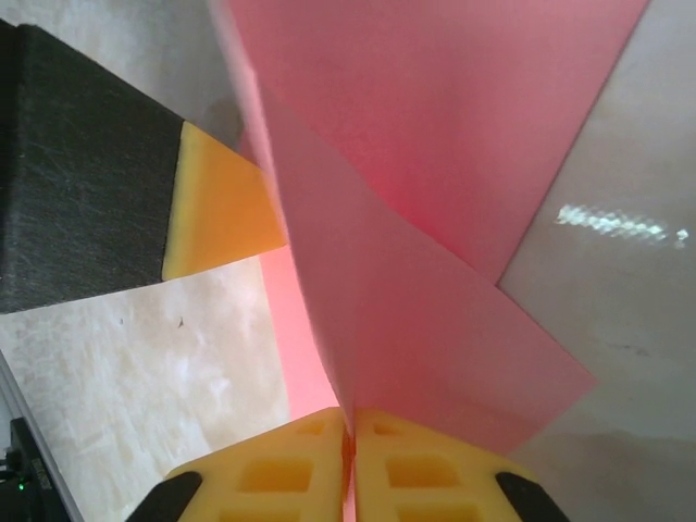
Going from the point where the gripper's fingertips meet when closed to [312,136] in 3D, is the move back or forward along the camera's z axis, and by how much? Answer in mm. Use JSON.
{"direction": "forward", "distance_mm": 22}

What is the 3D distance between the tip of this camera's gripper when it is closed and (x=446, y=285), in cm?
3.7

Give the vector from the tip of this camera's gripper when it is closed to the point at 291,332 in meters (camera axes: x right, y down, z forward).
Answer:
(-0.018, -0.015, 0.038)

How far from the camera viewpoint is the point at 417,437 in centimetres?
7.4

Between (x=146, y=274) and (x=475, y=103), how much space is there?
0.249 feet

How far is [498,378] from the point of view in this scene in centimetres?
8.8

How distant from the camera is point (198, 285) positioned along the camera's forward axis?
168 millimetres

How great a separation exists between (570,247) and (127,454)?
0.823 ft

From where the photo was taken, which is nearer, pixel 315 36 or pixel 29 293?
pixel 29 293

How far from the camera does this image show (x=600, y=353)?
7.5 cm

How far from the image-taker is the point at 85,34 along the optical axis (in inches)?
9.15

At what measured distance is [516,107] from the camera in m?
0.082

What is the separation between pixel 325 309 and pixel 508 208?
5.0cm

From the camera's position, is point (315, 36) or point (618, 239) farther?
point (315, 36)

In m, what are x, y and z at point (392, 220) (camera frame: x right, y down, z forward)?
(0.010, -0.011, 0.101)

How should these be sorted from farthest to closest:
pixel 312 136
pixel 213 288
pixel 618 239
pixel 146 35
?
1. pixel 146 35
2. pixel 213 288
3. pixel 312 136
4. pixel 618 239

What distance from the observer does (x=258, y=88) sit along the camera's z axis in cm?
13.0

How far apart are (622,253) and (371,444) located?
5.3 centimetres

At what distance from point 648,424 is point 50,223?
0.111 meters

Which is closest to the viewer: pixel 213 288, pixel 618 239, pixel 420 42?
pixel 618 239

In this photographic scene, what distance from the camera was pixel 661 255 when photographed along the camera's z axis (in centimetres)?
6.8

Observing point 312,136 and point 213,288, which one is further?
point 213,288

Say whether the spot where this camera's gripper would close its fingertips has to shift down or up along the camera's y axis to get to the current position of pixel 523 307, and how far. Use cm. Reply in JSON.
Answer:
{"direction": "up", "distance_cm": 2.7}

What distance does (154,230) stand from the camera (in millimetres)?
86

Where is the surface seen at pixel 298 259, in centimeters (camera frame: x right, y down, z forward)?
(-1.3, -0.2, 11.2)

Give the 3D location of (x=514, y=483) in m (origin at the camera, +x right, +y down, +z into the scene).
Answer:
(0.024, 0.031, 0.060)

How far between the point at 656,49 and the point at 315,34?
80mm
